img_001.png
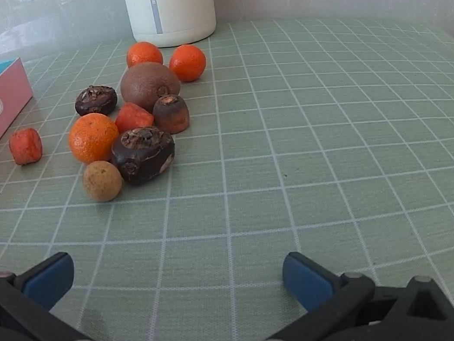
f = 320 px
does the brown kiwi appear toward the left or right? left
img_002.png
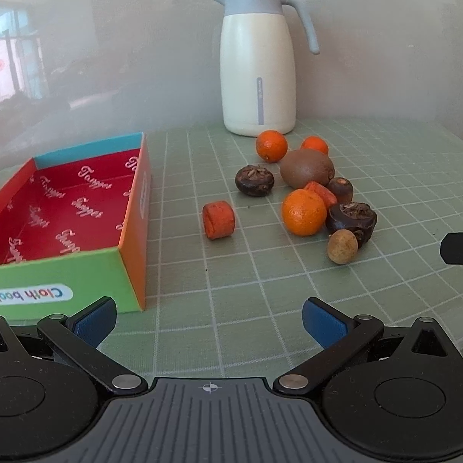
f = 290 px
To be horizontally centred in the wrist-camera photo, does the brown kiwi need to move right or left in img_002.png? left
